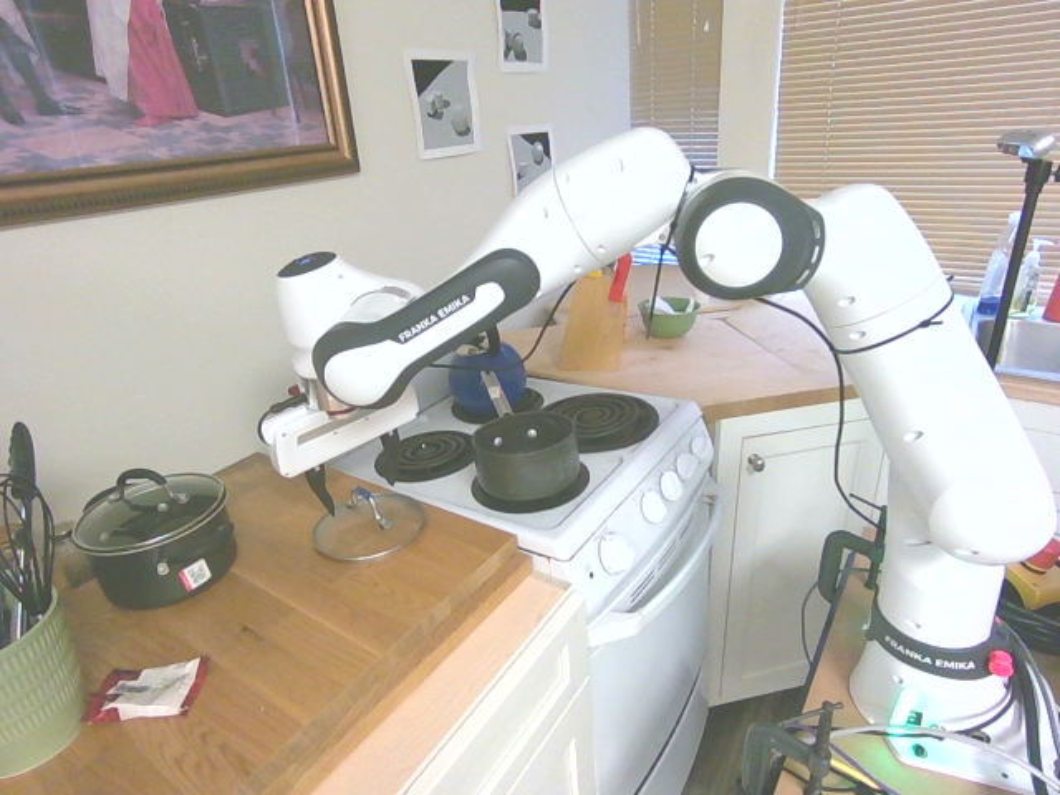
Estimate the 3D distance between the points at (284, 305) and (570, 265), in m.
0.327
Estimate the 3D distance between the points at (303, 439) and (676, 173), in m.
0.530
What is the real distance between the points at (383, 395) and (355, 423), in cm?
19.4
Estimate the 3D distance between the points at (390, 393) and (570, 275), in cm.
21.8
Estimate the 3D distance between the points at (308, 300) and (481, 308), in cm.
21.7
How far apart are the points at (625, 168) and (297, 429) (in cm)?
48.6
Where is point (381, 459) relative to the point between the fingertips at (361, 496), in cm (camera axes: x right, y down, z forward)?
2.9, -5.2, -0.5
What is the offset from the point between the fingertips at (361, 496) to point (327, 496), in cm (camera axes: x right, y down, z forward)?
-3.2, -0.8, -5.3
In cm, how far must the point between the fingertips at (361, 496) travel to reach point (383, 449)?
7.9
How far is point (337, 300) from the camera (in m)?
0.735
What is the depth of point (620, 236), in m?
0.616
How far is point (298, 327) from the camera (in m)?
0.736
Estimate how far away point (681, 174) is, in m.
0.595
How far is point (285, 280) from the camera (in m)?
0.718
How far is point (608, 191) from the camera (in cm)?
59.6
